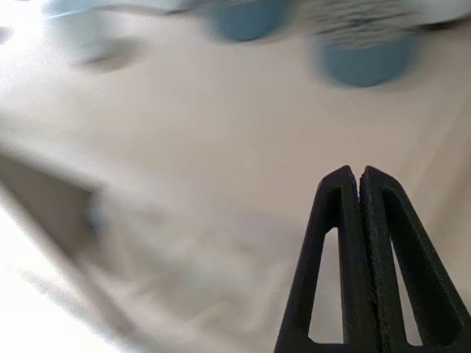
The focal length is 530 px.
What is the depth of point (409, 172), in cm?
49.3
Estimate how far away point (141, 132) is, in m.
0.597
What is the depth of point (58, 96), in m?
0.673
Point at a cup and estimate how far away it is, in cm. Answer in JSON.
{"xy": [76, 19], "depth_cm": 66.6}
